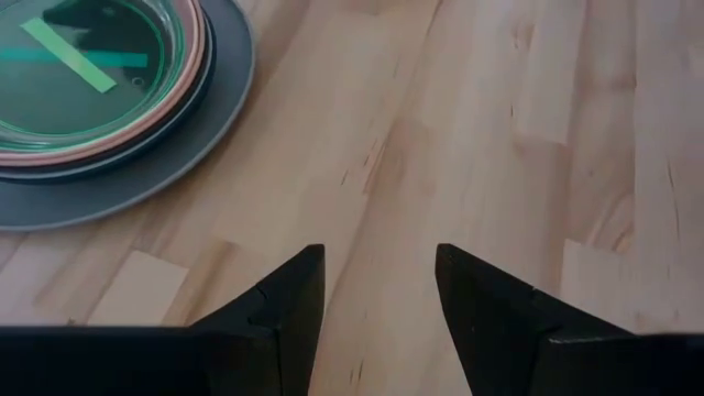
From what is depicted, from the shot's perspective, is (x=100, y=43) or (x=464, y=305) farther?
(x=100, y=43)

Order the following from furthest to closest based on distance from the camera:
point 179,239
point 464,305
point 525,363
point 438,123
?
point 438,123, point 179,239, point 464,305, point 525,363

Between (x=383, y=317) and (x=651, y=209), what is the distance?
222mm

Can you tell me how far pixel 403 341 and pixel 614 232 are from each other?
177 millimetres

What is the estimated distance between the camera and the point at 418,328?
228 millimetres

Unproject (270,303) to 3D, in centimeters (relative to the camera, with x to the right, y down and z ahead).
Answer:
(-1.6, 1.9, 6.7)

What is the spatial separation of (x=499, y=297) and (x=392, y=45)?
305mm

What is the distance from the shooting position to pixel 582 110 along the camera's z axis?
30.5 cm

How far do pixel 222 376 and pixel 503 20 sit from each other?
40.3 centimetres

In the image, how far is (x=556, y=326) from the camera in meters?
0.060

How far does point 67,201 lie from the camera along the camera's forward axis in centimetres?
23.8

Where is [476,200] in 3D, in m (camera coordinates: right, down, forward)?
(0.091, -0.001, 0.266)

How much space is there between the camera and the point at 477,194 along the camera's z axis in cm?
26.8

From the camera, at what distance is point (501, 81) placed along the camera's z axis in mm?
316

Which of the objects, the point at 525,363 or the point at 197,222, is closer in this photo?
the point at 525,363

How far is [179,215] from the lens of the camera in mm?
252

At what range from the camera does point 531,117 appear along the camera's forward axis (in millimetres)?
300
